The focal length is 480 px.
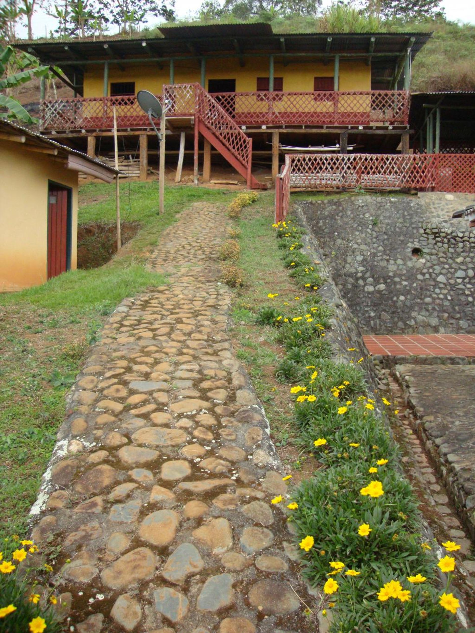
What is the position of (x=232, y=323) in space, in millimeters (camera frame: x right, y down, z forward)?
(-61, 86, 5793)

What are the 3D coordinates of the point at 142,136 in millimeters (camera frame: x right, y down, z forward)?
(-3334, -6297, 16891)

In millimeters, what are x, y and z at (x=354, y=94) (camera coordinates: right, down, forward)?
(3901, -7429, 16156)

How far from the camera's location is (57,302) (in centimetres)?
662

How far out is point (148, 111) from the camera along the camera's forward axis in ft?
38.5

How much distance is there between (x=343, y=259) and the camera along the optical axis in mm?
11820

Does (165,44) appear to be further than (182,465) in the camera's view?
Yes

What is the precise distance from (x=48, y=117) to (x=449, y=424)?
17349 millimetres

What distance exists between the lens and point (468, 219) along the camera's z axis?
5809mm

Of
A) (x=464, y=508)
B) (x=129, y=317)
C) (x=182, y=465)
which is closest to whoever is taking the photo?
(x=182, y=465)

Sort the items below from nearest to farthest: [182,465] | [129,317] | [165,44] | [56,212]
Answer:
[182,465] → [129,317] → [56,212] → [165,44]

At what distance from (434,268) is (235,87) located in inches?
455

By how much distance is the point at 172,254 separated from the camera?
9.11 m

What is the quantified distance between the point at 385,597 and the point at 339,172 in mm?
12523

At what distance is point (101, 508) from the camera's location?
282 cm

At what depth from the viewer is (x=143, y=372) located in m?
4.46

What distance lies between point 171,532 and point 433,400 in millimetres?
4819

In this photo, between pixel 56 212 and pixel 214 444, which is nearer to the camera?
pixel 214 444

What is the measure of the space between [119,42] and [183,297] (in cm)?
1448

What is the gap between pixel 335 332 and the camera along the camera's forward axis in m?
5.41

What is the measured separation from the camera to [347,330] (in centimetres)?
614

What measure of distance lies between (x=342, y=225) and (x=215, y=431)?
30.9 feet

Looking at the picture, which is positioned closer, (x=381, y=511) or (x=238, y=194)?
(x=381, y=511)
